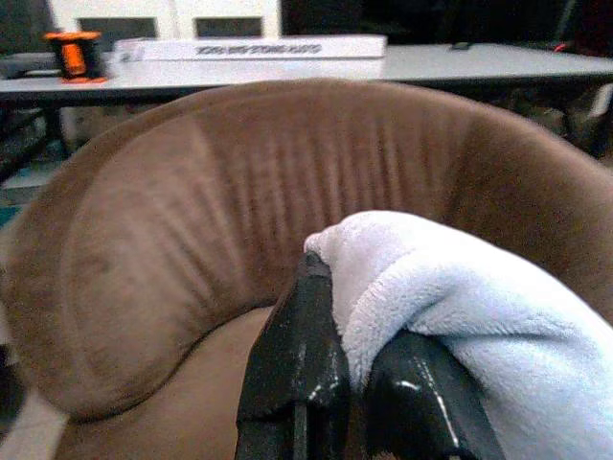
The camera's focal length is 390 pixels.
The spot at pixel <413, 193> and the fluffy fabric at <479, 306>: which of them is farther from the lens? The spot at pixel <413, 193>.
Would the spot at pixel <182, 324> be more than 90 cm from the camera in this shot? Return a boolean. False
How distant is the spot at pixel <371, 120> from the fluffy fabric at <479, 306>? Roughly 64.0 cm.
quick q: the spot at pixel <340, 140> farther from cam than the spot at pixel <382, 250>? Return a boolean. True
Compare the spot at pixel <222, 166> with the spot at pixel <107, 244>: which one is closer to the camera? The spot at pixel <107, 244>.
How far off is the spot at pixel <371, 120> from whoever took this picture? Roughly 66.4 cm.
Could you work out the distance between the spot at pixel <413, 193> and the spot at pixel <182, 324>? Roughly 42.9 cm.
